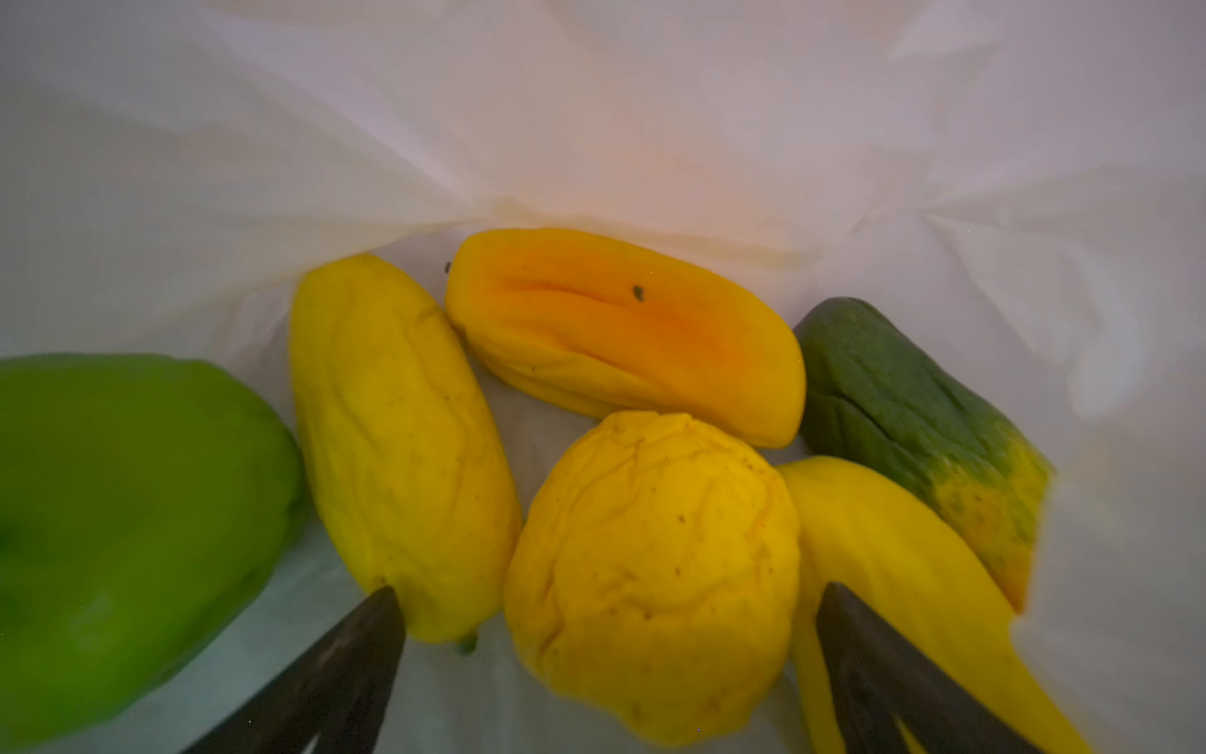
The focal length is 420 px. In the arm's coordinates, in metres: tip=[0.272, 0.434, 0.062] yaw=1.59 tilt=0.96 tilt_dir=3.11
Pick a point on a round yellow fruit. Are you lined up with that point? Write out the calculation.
Round yellow fruit: pixel (652, 573)
Spot straight below the gripper: (601, 609)
Offset right in the image ≈ 0.010 m
Offset up in the image ≈ 0.006 m
Image right, in the arm's axes = (cos(yaw), sin(yaw)) = (cos(1.59), sin(1.59)) = (-0.019, 1.000)
Image up, in the arm's axes = (-sin(yaw), cos(yaw)) = (-1.000, -0.019)
Move = offset right × image right + offset up × image up = 0.010 × (-0.019, 1.000) + 0.006 × (-1.000, -0.019) = (-0.006, 0.010) m
Target = tip + move = (0.272, 0.434) + (-0.006, 0.010) = (0.266, 0.444) m
Length of the move = √((-0.006)² + 0.010²) = 0.012 m
Lined up (within 0.02 m)? 0.012 < 0.02, so yes
